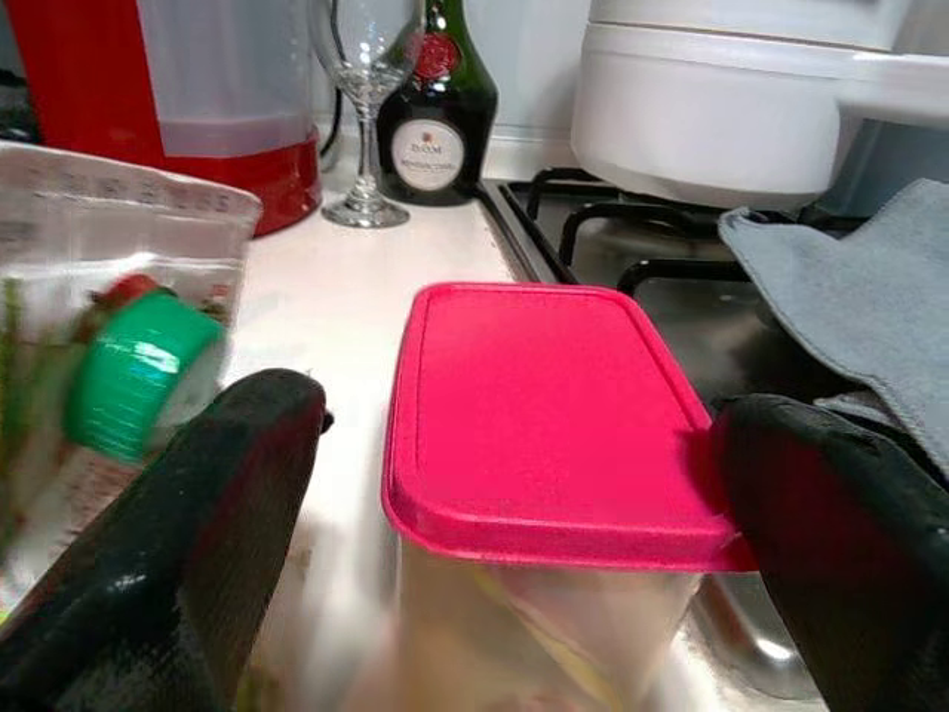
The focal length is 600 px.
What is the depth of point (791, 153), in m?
0.348
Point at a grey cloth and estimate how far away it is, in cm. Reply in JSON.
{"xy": [862, 297], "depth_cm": 24.4}
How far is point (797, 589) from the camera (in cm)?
7.8
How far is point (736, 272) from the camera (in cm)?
27.8
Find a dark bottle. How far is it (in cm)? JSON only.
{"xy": [436, 122], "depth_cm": 45.1}
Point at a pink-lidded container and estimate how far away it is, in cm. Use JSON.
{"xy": [555, 497], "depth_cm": 9.7}
